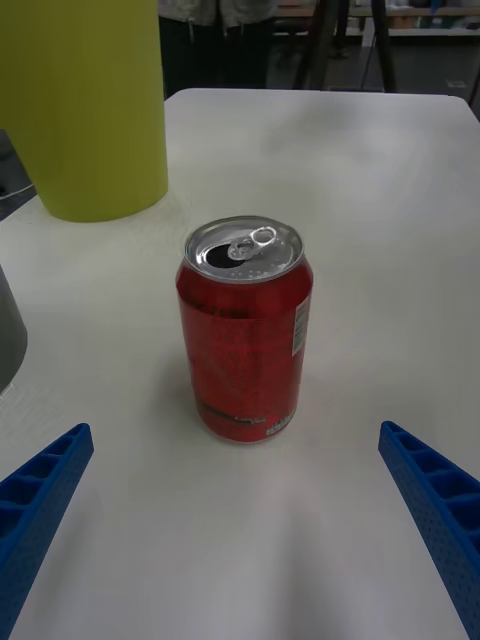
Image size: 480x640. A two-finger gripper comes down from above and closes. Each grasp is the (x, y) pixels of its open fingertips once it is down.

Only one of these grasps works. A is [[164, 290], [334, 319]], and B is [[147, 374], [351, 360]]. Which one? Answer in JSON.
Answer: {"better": "A", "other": "misses"}

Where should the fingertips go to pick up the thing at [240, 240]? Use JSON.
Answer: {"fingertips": [[160, 302], [332, 298]]}

